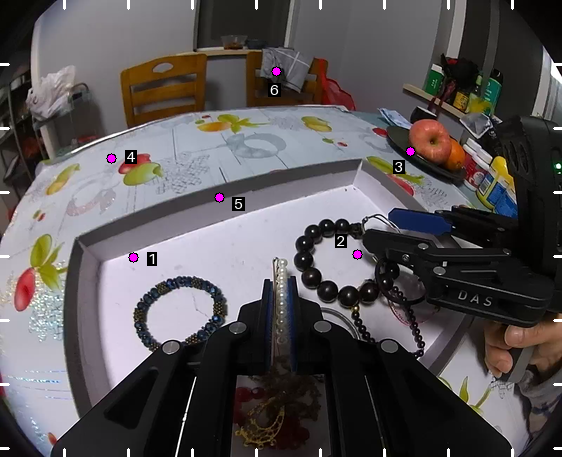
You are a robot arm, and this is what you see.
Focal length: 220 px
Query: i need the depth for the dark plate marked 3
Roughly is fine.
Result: 32 centimetres
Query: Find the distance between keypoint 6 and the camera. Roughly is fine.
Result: 79 centimetres
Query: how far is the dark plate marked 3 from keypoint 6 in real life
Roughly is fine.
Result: 80 centimetres
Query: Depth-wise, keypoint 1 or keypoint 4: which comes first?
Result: keypoint 1
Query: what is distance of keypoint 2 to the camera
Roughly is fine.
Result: 18 centimetres
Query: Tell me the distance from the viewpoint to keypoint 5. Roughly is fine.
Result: 17 centimetres
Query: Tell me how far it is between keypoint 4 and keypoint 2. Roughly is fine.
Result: 37 centimetres
